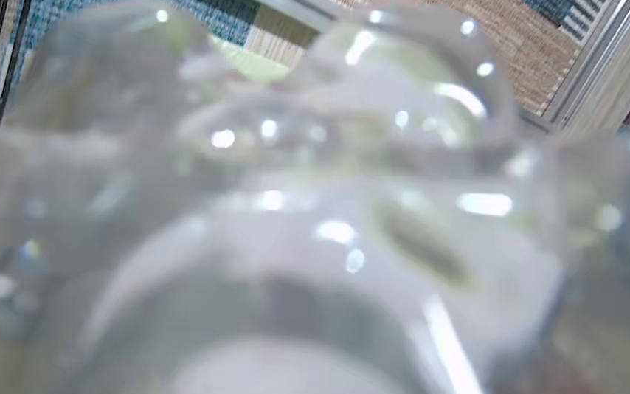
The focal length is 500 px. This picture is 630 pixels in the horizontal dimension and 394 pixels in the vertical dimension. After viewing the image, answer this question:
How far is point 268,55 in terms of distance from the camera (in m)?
0.539

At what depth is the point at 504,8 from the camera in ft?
2.267

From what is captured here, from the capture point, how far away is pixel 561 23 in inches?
30.16

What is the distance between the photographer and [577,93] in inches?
32.81

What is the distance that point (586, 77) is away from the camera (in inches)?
32.54

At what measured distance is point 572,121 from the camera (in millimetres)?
848
